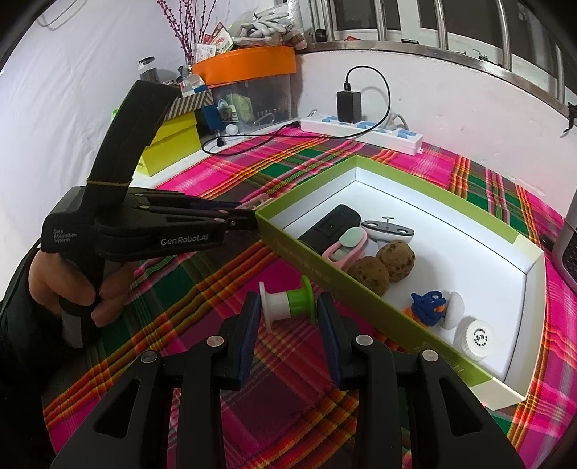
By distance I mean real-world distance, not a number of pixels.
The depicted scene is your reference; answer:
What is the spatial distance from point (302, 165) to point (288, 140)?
13.1cm

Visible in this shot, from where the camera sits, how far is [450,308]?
106 millimetres

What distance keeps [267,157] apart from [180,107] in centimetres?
23.1

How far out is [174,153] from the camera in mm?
418

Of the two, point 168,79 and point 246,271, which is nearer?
point 246,271

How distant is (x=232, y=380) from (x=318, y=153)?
34.7cm

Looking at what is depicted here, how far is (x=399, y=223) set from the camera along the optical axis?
0.200 m

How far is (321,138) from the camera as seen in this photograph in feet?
1.354

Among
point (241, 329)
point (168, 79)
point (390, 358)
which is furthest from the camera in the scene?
point (168, 79)

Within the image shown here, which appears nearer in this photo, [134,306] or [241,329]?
[241,329]

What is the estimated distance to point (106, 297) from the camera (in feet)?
0.397

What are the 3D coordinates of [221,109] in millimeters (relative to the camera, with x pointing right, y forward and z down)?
(-181, 518, -341)

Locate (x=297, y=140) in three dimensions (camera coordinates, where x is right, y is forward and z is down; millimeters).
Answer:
(18, 414, -186)

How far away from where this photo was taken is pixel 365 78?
396mm

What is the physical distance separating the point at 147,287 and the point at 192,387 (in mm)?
164

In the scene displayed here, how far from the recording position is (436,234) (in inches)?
7.15

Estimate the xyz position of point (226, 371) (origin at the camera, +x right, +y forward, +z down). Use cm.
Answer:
(-2.1, 6.4, 4.6)

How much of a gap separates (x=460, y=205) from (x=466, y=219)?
0.015 metres

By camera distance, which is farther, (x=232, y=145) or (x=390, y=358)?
(x=232, y=145)

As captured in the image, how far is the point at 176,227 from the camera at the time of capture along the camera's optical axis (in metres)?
0.113

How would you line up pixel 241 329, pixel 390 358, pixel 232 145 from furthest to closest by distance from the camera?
pixel 232 145, pixel 241 329, pixel 390 358

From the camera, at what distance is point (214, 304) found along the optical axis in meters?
0.159

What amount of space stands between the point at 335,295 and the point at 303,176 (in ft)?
0.592
